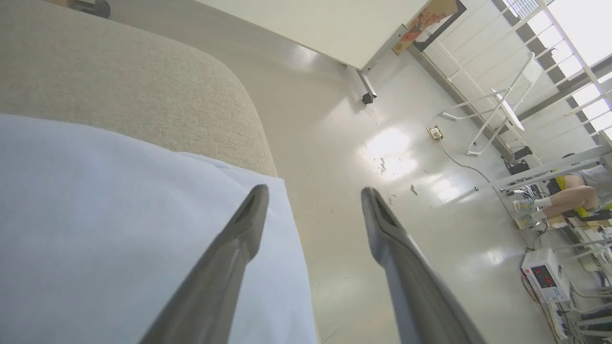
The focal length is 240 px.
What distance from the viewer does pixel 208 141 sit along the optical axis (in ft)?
0.790

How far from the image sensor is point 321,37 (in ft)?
3.457

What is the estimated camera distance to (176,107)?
0.237 m

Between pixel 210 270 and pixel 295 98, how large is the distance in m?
1.030

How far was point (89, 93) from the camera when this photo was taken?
18.9cm

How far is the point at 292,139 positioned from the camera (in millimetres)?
902

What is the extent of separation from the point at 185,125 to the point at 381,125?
1252mm

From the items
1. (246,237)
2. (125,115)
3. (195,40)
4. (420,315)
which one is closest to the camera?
(420,315)

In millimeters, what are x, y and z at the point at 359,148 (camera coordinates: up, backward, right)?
(104, -1111, 246)

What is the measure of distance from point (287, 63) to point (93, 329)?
1.180m

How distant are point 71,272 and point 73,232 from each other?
0.023 m

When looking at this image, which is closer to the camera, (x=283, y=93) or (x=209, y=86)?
(x=209, y=86)

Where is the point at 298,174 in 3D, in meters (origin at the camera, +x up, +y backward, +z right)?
(-0.011, -0.827, -0.030)

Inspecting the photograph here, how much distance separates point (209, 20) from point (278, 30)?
26.9cm

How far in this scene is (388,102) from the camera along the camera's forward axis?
1.563m

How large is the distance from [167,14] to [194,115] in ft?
2.801

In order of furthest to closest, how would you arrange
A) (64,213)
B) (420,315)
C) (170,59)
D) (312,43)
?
(312,43) → (170,59) → (64,213) → (420,315)

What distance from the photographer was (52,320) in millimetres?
116

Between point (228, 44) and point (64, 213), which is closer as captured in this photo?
point (64, 213)

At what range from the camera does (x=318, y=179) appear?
865 mm

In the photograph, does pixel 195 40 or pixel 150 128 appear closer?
pixel 150 128

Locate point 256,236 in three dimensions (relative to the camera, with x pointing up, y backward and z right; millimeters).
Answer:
(-25, -91, -19)

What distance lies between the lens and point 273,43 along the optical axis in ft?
3.725
